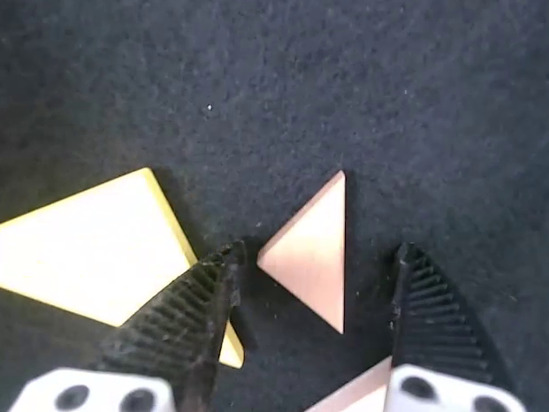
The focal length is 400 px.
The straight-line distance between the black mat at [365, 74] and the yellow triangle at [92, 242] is 93 mm.
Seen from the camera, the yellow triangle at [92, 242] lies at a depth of 121 mm.
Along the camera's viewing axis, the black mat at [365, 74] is 108 mm out.
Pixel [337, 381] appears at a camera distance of 148 mm.
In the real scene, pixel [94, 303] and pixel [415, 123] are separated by 113 mm, point to point.
